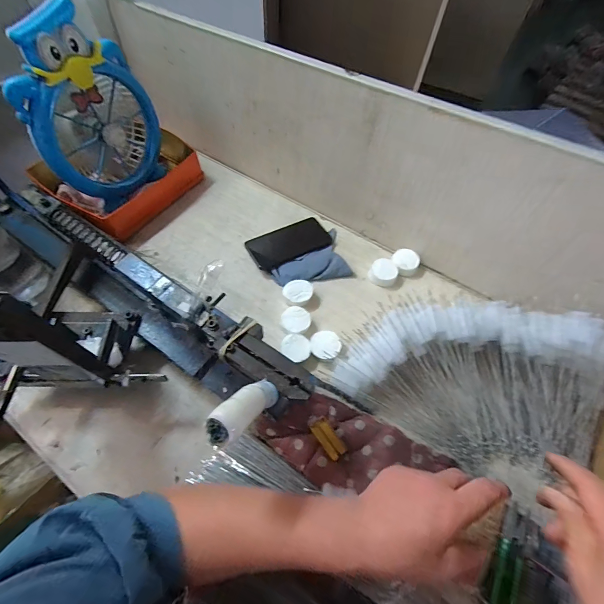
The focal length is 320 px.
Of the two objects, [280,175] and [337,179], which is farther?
[280,175]

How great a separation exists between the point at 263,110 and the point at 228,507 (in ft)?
2.044

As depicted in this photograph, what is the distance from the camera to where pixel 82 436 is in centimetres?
44.0

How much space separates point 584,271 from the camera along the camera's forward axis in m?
0.446

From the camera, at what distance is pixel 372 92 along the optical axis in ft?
1.465

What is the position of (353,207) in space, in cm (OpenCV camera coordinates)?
(10.1, -18.4, 60.9)

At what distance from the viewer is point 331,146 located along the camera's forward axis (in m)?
0.554

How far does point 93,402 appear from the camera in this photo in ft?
1.518

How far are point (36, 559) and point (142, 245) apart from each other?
502 millimetres

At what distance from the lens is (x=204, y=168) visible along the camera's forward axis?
69.4 centimetres

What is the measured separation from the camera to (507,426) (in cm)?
45.1

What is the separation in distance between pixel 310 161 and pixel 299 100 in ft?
0.353

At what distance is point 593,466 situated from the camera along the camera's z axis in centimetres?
44.1

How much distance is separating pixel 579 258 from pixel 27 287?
850mm

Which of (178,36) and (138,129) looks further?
(138,129)

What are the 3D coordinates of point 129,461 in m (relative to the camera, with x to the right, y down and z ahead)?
(-0.235, 0.215, 0.430)

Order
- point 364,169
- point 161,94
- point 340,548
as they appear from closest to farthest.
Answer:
point 340,548 < point 364,169 < point 161,94

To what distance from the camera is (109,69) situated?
0.544 m

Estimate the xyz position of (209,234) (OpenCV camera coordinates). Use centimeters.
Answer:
(-18.2, -13.3, 61.2)

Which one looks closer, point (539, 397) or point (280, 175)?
point (539, 397)

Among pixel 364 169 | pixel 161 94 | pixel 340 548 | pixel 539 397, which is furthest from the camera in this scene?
pixel 161 94

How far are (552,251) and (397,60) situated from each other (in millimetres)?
1026

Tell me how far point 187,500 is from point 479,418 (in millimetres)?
393
